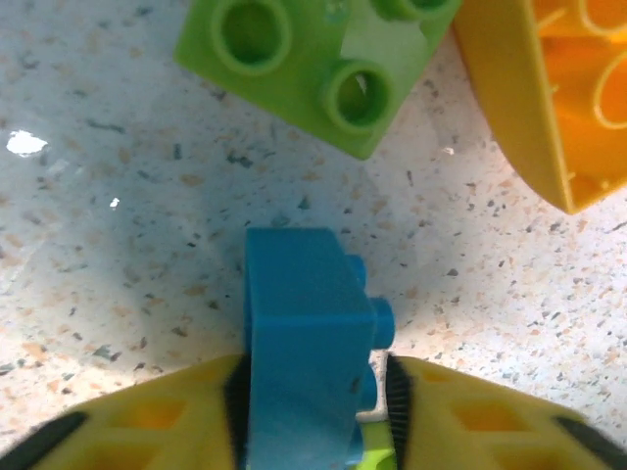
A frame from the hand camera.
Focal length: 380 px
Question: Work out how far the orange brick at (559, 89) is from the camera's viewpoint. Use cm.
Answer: Approximately 6.0 cm.

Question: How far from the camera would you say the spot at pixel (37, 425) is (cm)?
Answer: Approximately 9.5 cm.

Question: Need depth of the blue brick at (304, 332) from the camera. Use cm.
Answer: Approximately 5.7 cm.

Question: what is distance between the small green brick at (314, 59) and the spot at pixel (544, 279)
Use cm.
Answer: Approximately 9.2 cm.

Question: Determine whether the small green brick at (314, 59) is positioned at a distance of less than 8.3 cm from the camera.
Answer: Yes.

